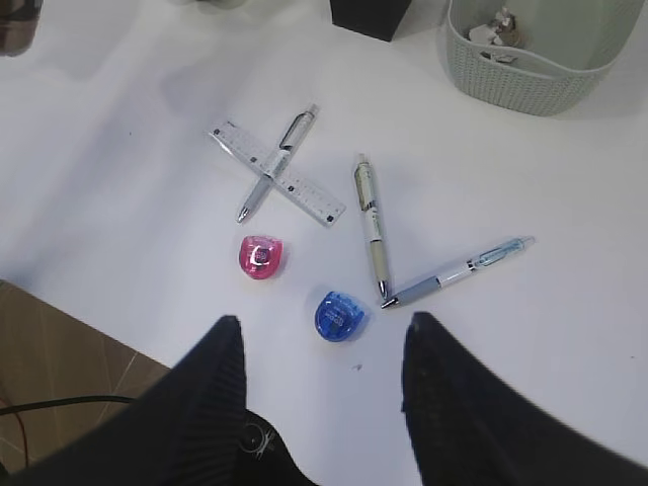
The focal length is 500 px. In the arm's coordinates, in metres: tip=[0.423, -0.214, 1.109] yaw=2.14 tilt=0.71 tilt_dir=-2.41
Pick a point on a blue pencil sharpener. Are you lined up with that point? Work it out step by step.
Blue pencil sharpener: pixel (338, 316)
Going straight down, the gripper lands at: (367, 352)
Gap right in the picture ≈ -0.023 m
Gap up in the picture ≈ 0.030 m
Picture right, in the arm's axes = (cos(yaw), sin(yaw)) = (cos(2.14), sin(2.14)) = (-0.539, 0.842)
Picture up, in the arm's axes = (-sin(yaw), cos(yaw)) = (-0.842, -0.539)
Move = gap right × picture right + gap up × picture up = -0.023 × (-0.539, 0.842) + 0.030 × (-0.842, -0.539) = (-0.013, -0.036) m
Goal = tip + move = (0.423, -0.214) + (-0.013, -0.036) = (0.410, -0.250) m
Distance to move = √((-0.013)² + (-0.036)²) = 0.038 m
Lined up (within 0.02 m)? 0.038 ≥ 0.02, so no
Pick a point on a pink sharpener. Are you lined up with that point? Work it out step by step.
Pink sharpener: pixel (259, 257)
Going straight down, the gripper lands at: (367, 352)
Gap right in the picture ≈ -0.097 m
Gap up in the picture ≈ 0.086 m
Picture right, in the arm's axes = (cos(yaw), sin(yaw)) = (cos(2.14), sin(2.14)) = (-0.539, 0.842)
Picture up, in the arm's axes = (-sin(yaw), cos(yaw)) = (-0.842, -0.539)
Move = gap right × picture right + gap up × picture up = -0.097 × (-0.539, 0.842) + 0.086 × (-0.842, -0.539) = (-0.020, -0.128) m
Goal = tip + move = (0.423, -0.214) + (-0.020, -0.128) = (0.403, -0.342) m
Distance to move = √((-0.020)² + (-0.128)²) = 0.130 m
Lined up (within 0.02 m)? 0.130 ≥ 0.02, so no
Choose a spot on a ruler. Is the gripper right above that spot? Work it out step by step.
Ruler: pixel (237, 142)
Going straight down, the gripper lands at: (367, 352)
Gap right in the picture ≈ -0.129 m
Gap up in the picture ≈ 0.213 m
Picture right, in the arm's axes = (cos(yaw), sin(yaw)) = (cos(2.14), sin(2.14)) = (-0.539, 0.842)
Picture up, in the arm's axes = (-sin(yaw), cos(yaw)) = (-0.842, -0.539)
Move = gap right × picture right + gap up × picture up = -0.129 × (-0.539, 0.842) + 0.213 × (-0.842, -0.539) = (-0.110, -0.223) m
Goal = tip + move = (0.423, -0.214) + (-0.110, -0.223) = (0.313, -0.437) m
Distance to move = √((-0.110)² + (-0.223)²) = 0.249 m
Lined up (within 0.02 m)? 0.249 ≥ 0.02, so no
